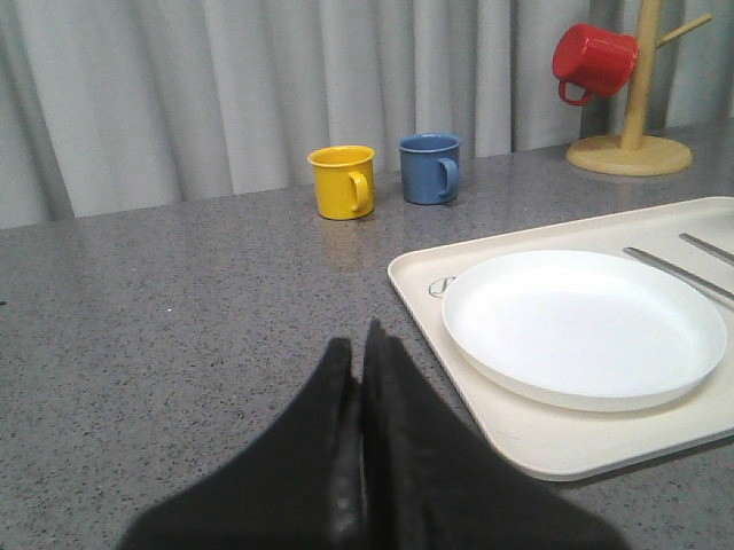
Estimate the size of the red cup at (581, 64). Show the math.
Physical size: about 9.0 cm
Endpoints: (554, 57), (628, 78)
Size in pixels = sqrt((628 - 554)^2 + (78 - 57)^2) = 77 px
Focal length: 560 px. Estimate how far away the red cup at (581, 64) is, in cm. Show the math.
Depth = focal length * physical size / size in pixels = 560 * 9.0 / 77 = 65.5 cm
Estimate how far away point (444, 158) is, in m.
0.63
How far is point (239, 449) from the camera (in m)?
0.33
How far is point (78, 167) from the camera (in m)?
0.69
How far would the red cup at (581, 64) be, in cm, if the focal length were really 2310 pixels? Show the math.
Depth = focal length * physical size / size in pixels = 2310 * 9.0 / 77 = 270.0 cm
